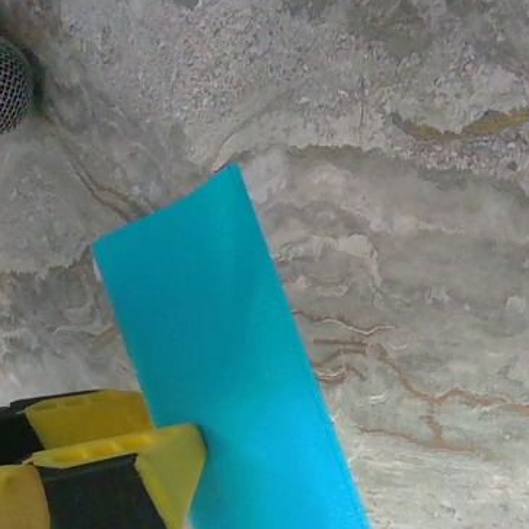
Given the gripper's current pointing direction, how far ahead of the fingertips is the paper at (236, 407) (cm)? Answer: 11.1 centimeters
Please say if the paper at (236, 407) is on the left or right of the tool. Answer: left
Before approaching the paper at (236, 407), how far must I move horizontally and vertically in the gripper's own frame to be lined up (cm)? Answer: 2.7 centimeters left and 7.0 centimeters down
